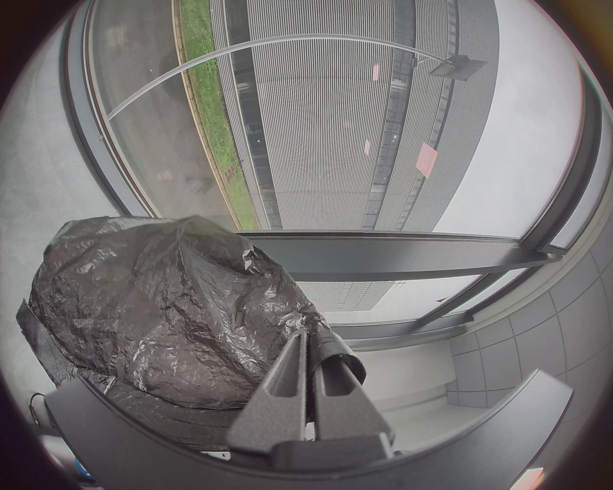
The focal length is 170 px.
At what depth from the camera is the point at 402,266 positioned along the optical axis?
1.844 ft

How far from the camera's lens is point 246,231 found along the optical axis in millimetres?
608

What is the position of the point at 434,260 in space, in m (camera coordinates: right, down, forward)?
(0.533, 0.062, 0.581)

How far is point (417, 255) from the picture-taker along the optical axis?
0.595 m

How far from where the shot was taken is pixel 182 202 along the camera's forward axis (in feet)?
1.647

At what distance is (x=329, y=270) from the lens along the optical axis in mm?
540

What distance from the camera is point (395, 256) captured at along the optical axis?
1.923 feet

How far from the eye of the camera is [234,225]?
2.011 ft

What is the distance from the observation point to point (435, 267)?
1.850 ft

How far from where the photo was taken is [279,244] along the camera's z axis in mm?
581
